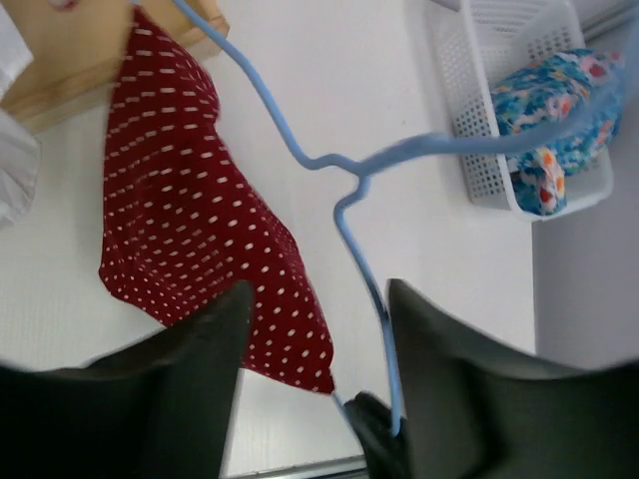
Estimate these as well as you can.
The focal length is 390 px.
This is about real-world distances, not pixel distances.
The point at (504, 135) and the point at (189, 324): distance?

approx. 21.7 in

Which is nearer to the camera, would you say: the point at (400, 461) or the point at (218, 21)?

the point at (400, 461)

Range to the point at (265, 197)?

approx. 18.9 in

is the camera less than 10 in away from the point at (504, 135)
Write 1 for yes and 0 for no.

0

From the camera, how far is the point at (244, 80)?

approx. 18.9 in

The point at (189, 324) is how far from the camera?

approx. 4.0 in

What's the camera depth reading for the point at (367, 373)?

approx. 20.4 in

